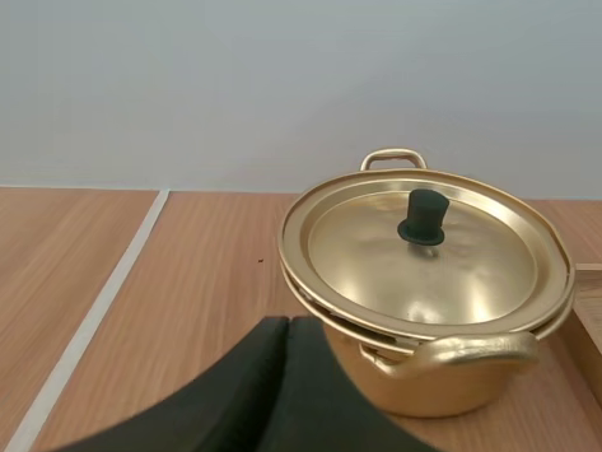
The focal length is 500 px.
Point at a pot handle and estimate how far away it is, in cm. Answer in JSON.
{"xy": [518, 349], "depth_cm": 19.8}
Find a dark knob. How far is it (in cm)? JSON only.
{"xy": [428, 206], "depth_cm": 27.3}
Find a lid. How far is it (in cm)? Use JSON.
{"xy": [419, 254], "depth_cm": 27.4}
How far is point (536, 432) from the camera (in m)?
0.267
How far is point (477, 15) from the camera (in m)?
0.418
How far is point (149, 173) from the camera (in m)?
0.482
